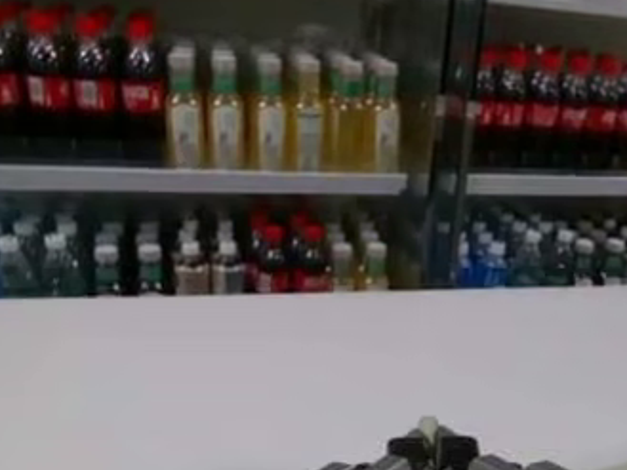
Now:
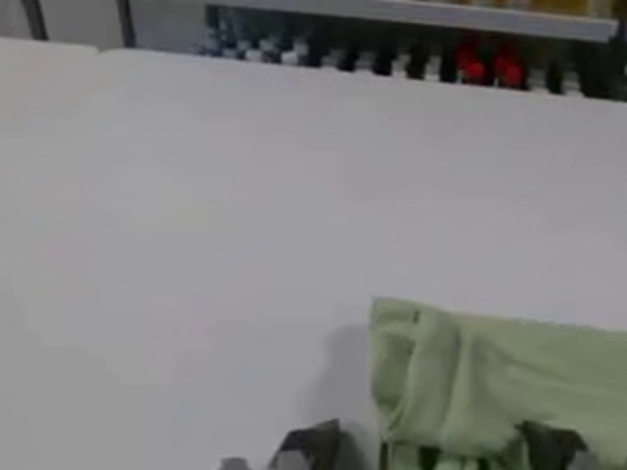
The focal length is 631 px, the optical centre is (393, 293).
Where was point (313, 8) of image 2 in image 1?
[79, 185]
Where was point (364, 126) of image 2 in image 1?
[224, 381]
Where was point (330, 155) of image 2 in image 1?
[194, 444]
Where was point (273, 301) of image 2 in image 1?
out of view
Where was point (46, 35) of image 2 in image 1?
out of view
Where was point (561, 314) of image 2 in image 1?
out of view
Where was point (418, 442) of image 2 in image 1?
out of view
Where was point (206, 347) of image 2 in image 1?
out of view
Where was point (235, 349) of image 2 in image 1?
out of view
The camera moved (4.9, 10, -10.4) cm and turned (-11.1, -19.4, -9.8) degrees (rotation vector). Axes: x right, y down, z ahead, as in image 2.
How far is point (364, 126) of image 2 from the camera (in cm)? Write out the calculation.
Same point in image 1: (224, 381)
Lens distortion: small
Corrected for the turn = (224, 381) rotated by (11.1, 19.4, 9.8) degrees = (440, 246)
Disparity in y = 246 - 126 = 120 px
Pixels from centre = 246 - 293 = -47 px
Depth = (focal length × move down - pixels from centre × move ahead) / disparity = (631 × 10 - (-47) × (-10.4)) / 120 = (6310 - 488.8) / 120 = 5821.2 / 120 = 48.5 cm
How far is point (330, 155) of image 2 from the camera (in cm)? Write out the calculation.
Same point in image 1: (194, 444)
Lens distortion: small
Corrected for the turn = (194, 444) rotated by (11.1, 19.4, 9.8) degrees = (405, 299)
Disparity in y = 299 - 155 = 144 px
Pixels from centre = 299 - 293 = 6 px
Depth = (focal length × move down - pixels from centre × move ahead) / disparity = (631 × 10 - 6 × (-10.4)) / 144 = (6310 - (-62.4)) / 144 = 6372.4 / 144 = 44.3 cm
